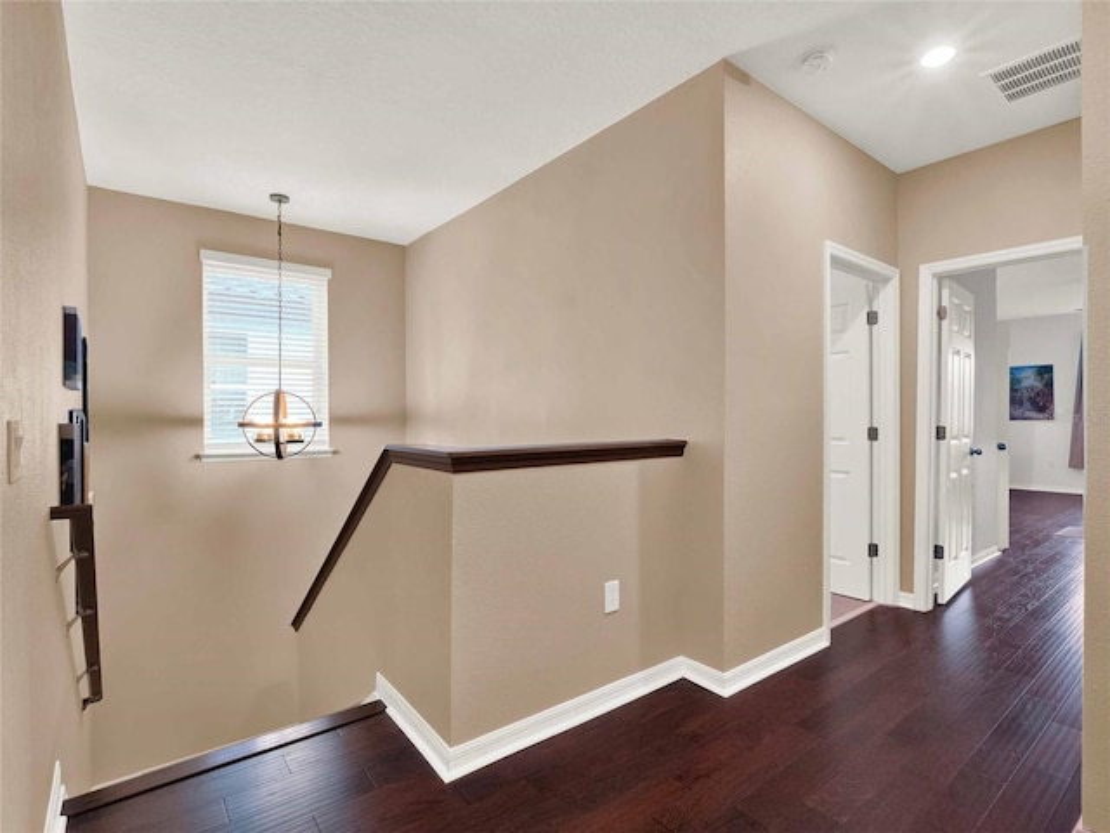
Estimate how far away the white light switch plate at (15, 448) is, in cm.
133.4
